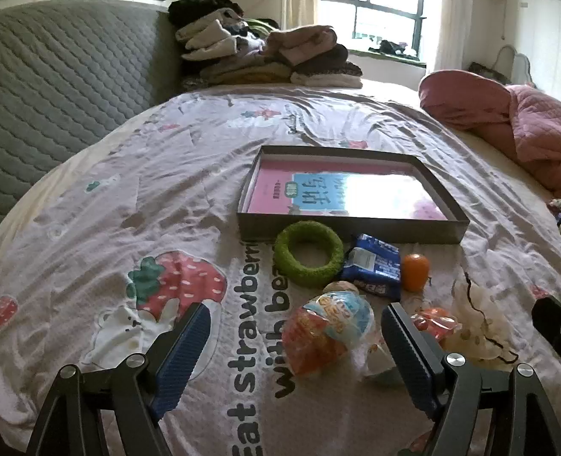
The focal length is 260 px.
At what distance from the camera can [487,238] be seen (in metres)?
0.305

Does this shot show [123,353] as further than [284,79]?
No

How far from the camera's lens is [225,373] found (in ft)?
0.608

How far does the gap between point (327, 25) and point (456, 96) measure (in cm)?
77.4

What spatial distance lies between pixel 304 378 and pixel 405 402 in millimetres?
85

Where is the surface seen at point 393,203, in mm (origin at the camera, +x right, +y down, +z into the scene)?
(169, -37, 369)

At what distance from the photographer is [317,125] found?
0.645 metres

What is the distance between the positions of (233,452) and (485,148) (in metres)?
0.971

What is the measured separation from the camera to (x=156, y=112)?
0.782 m

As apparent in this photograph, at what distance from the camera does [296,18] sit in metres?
1.989

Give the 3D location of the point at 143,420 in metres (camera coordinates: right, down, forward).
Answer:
(-0.037, 0.049, 0.047)

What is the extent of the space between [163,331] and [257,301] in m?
0.094

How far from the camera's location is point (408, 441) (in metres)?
0.130

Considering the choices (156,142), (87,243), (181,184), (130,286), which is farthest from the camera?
(156,142)

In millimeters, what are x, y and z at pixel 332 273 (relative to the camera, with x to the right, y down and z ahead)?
(48, 43, 242)

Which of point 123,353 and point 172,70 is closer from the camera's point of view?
point 123,353

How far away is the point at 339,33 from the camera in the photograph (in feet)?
8.851

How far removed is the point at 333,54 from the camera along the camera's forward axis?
112.1 centimetres

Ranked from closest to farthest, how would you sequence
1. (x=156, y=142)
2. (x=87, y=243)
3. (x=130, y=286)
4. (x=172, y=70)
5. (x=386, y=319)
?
(x=386, y=319)
(x=130, y=286)
(x=87, y=243)
(x=156, y=142)
(x=172, y=70)

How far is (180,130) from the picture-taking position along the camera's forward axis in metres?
0.625

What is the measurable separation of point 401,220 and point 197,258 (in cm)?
23.7

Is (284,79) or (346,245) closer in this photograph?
(346,245)

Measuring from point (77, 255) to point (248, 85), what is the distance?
1.160m
